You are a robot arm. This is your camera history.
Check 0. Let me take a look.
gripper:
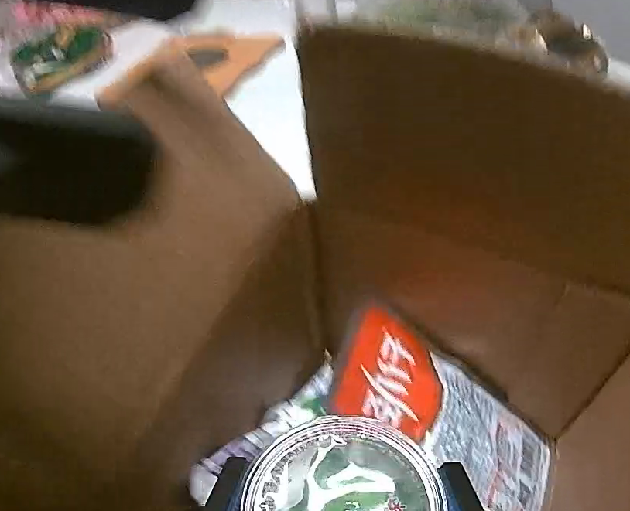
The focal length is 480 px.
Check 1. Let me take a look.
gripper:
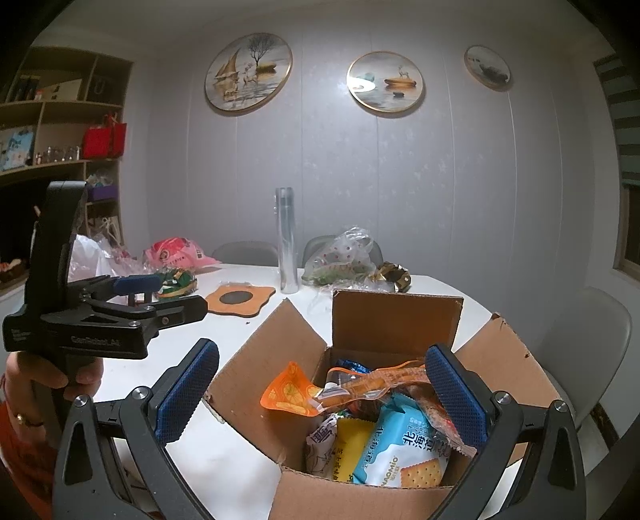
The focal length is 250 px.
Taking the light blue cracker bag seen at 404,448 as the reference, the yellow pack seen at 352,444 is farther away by 3.3cm.
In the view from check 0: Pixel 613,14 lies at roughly 82.5cm from the camera.
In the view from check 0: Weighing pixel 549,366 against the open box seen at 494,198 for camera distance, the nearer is the open box seen at 494,198.
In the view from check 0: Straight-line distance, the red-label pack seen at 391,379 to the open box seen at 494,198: 7.3cm.
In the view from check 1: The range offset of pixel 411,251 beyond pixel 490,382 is 106.7cm.
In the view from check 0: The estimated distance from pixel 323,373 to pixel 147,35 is 69.0cm.
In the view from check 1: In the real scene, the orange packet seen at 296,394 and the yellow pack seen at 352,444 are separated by 6.9cm, point to point.
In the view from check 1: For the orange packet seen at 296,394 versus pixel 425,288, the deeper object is pixel 425,288.
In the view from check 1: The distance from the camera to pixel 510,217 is 102.2cm.
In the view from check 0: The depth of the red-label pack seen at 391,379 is 16.3cm.
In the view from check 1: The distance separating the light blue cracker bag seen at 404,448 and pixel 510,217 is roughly 138.5cm.
